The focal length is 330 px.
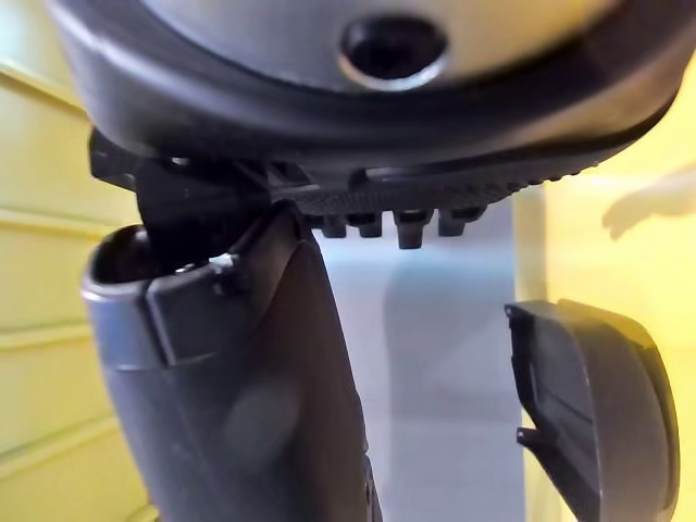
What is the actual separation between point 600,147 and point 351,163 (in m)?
0.048

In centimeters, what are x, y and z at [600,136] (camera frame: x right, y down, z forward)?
(4.6, -2.4, 6.1)

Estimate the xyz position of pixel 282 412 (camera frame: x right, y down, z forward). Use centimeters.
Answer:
(-1.3, 2.7, 6.1)

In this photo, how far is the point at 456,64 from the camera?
0.050 m

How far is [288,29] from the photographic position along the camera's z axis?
0.152ft

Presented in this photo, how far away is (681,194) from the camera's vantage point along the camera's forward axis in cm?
15.5

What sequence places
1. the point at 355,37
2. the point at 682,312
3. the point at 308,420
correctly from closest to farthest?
1. the point at 355,37
2. the point at 308,420
3. the point at 682,312

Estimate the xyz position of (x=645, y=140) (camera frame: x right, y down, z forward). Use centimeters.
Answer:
(16.0, -6.8, 17.9)

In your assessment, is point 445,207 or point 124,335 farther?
point 445,207

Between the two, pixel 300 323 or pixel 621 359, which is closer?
pixel 300 323

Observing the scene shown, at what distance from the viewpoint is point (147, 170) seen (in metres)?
0.065

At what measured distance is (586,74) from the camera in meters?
0.051

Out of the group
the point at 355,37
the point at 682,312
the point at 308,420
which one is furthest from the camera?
the point at 682,312

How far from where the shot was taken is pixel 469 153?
6.0cm

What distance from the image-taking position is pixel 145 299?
4.8 centimetres

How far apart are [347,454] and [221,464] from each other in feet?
0.117

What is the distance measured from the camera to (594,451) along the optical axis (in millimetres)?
177

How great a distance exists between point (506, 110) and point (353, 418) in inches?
3.04

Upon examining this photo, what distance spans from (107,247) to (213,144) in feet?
0.086

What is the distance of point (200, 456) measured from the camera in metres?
0.055

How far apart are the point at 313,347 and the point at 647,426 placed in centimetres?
18.2

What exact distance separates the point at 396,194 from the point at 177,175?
0.151 ft

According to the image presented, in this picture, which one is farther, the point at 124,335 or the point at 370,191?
the point at 370,191
